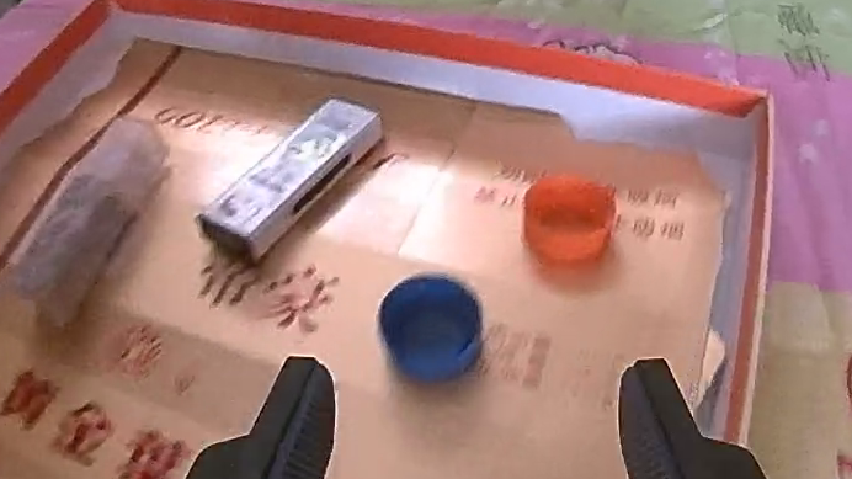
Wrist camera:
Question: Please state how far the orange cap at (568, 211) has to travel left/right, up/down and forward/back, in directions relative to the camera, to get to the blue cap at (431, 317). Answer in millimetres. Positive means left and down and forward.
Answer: (+43, +30, -32)

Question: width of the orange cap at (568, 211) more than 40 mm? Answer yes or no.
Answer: no

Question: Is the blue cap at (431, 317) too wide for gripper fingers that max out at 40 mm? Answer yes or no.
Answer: no

